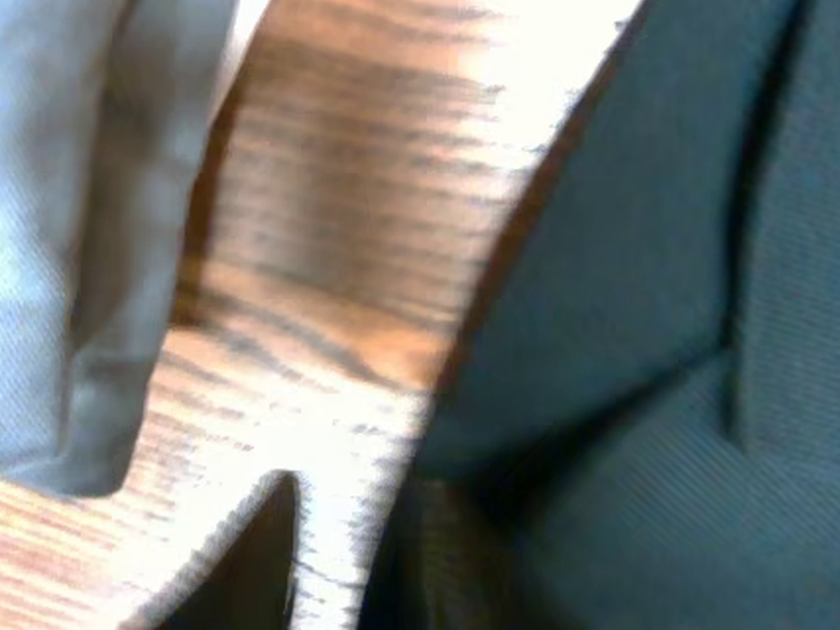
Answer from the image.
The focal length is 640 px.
**The dark fabric at (711, 422): how do the jaws need to move on all three axes to get there? Answer in a sentence.**
Move 0.061 metres to the right, 0.001 metres up and 0.018 metres forward.

